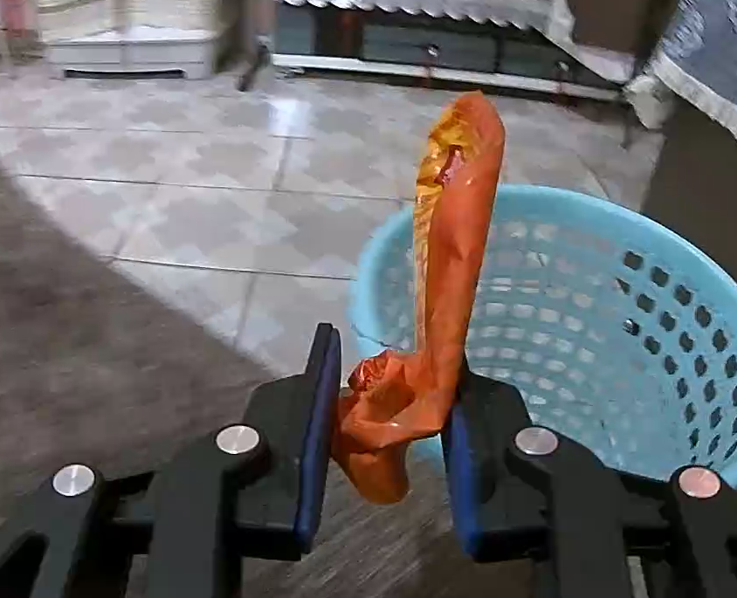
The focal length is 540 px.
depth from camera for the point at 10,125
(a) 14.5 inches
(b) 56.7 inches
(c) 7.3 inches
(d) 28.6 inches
(b) 56.7 inches
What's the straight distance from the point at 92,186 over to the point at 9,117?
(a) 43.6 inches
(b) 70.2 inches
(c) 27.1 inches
(c) 27.1 inches
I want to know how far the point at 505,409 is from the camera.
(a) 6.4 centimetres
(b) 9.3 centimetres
(b) 9.3 centimetres
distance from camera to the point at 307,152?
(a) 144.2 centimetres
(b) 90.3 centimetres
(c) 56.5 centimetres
(a) 144.2 centimetres
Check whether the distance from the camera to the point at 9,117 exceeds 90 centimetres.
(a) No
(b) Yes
(b) Yes
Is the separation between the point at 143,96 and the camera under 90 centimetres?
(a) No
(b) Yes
(a) No
